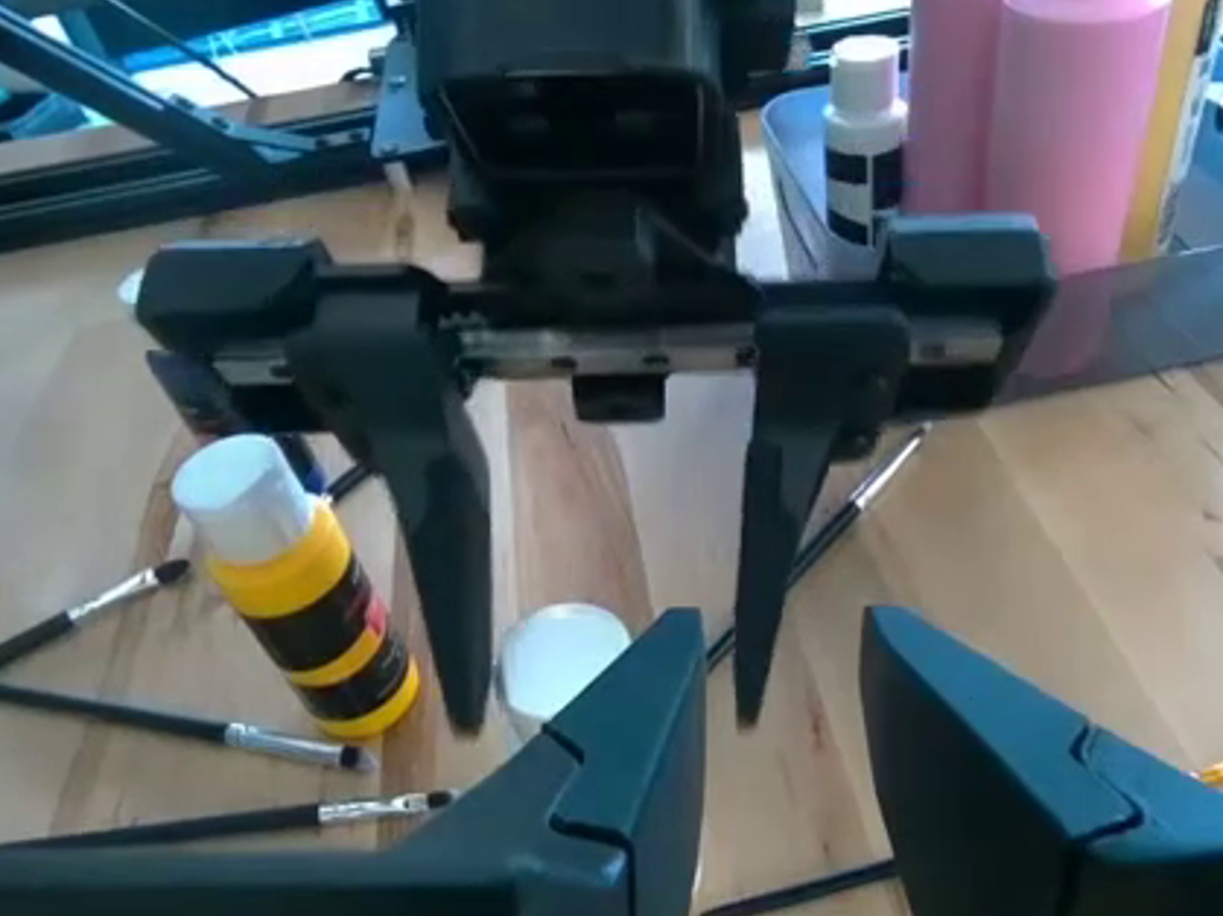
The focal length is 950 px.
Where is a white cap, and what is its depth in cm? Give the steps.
Pixel: (237, 491)
Opposite edges: (207, 445), (280, 554)
Apparent size = √((280 - 207)² + (554 - 445)²) = 131 px
Actual size ≈ 3.3 cm
Depth = focal length · actual size / apparent size = 950 · 3.3 / 131 = 23.9 cm
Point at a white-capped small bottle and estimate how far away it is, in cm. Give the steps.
Pixel: (868, 112)
Opposite edges: (827, 141), (903, 141)
Apparent size = 903 - 827 = 76 px
Actual size ≈ 2.7 cm
Depth = focal length · actual size / apparent size = 950 · 2.7 / 76 = 33.8 cm
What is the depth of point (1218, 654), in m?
0.276
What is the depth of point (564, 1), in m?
0.145
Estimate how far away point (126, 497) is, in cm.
38.1
